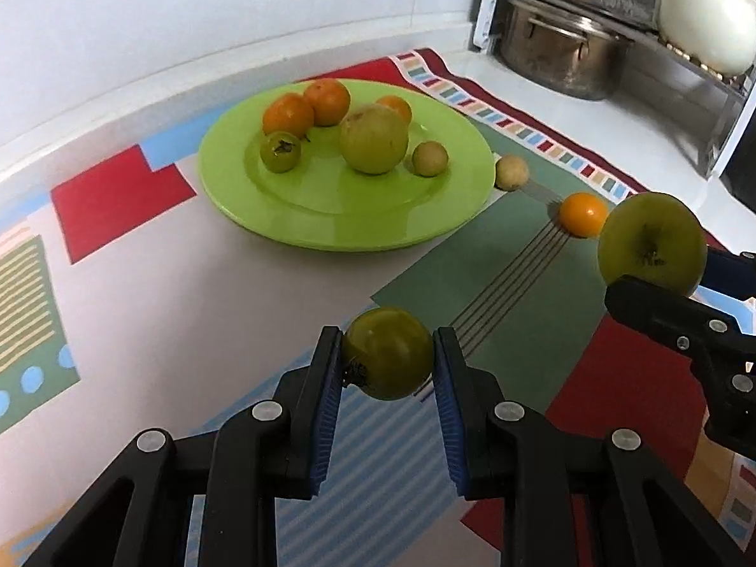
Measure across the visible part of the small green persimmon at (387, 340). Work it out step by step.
Physical size ≈ 2.8 cm
Edge pixels: (387, 307), (387, 401)
Apparent size = 401 − 307 = 94 px
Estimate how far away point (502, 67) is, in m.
0.51
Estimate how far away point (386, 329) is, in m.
0.11
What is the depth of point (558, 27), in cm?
41.4
